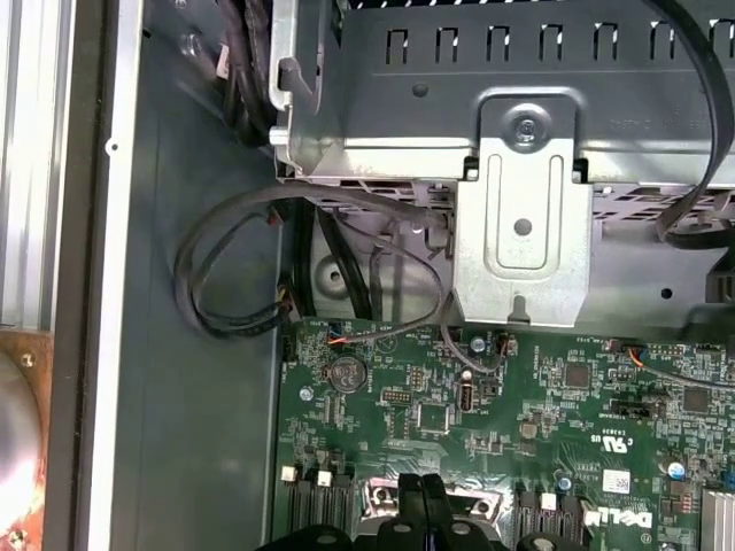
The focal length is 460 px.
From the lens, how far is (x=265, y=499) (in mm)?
261

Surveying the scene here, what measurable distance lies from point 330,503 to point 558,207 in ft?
0.66

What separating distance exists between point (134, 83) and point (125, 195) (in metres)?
0.03

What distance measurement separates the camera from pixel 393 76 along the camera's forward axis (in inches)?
6.59

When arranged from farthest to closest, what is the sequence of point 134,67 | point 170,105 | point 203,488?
point 203,488 → point 170,105 → point 134,67

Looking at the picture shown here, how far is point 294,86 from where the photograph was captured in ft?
0.40

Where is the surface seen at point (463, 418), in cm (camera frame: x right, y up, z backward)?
(5.4, -7.5, -25.1)

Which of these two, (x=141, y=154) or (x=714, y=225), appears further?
(x=714, y=225)

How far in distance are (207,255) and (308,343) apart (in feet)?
0.31

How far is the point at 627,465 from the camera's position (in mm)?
240

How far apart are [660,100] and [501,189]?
6.3 centimetres

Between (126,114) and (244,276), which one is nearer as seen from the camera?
(126,114)

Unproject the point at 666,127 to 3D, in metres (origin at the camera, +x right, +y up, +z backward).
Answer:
(0.107, 0.055, -0.159)

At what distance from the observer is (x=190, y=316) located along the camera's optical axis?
0.17m

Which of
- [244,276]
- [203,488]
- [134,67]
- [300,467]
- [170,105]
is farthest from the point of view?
[300,467]

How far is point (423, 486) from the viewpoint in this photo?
0.460 ft

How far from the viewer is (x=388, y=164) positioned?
16.8 cm

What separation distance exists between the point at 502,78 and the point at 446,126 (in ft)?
0.09

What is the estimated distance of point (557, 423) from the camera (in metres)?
0.24

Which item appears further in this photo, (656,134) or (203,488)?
(203,488)

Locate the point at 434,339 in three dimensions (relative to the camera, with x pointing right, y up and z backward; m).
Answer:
(0.038, -0.032, -0.252)

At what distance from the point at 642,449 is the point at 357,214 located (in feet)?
0.66

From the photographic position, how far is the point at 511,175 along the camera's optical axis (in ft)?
0.54
